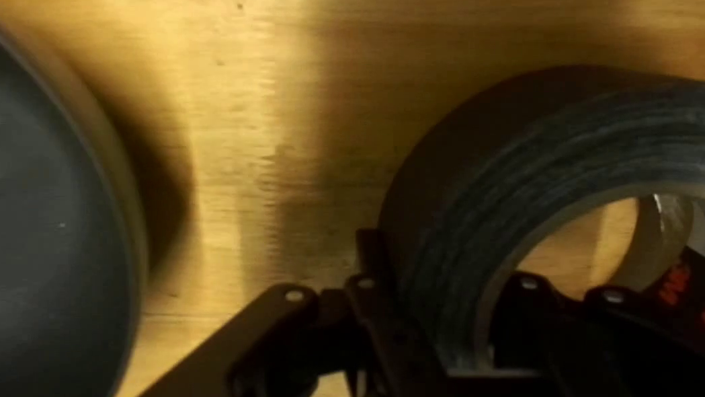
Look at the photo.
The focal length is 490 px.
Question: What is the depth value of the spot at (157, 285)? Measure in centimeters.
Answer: 19.7

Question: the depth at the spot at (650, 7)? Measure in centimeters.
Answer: 16.7

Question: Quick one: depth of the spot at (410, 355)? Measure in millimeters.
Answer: 93

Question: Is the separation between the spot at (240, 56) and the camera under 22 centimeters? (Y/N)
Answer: Y

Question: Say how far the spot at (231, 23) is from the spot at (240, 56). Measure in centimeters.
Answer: 1.1

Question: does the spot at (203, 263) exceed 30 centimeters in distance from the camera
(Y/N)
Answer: N

